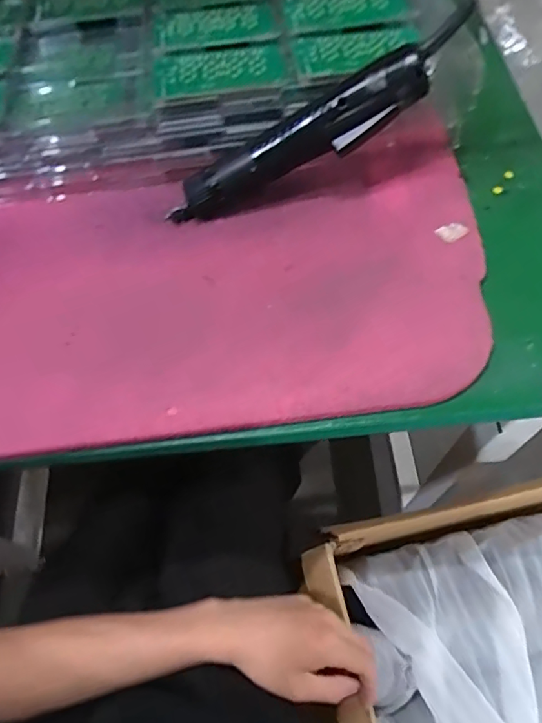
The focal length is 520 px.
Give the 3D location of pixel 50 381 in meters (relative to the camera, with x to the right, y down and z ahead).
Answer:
(-0.158, 0.014, 0.373)

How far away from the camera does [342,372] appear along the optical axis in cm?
35.5

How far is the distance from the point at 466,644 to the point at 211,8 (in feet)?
2.180

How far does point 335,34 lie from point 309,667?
1.698ft

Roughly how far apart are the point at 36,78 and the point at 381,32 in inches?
11.60

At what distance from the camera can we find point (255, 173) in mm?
401

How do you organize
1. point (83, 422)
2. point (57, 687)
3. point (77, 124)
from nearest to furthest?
point (83, 422) → point (57, 687) → point (77, 124)

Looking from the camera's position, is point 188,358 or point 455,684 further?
point 455,684

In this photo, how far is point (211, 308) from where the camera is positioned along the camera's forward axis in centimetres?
38.4

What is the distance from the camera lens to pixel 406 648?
0.506 meters

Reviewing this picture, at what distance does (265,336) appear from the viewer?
368 mm

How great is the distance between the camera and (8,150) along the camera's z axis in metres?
0.416

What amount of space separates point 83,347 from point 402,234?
0.845 feet

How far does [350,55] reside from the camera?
424 millimetres

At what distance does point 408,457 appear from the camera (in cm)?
104.2

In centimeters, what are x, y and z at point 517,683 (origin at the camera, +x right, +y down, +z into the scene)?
(23.5, 30.8, 49.8)

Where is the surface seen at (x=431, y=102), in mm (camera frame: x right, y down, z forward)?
(135, -218, 437)

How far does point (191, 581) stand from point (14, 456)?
0.756 ft

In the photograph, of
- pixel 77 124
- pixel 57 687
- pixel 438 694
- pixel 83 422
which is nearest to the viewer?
pixel 83 422

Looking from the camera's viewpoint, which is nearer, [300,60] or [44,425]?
[44,425]

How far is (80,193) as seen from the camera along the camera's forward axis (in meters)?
0.441

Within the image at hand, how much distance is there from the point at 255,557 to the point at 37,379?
10.81 inches

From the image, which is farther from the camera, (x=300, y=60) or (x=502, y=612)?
(x=502, y=612)
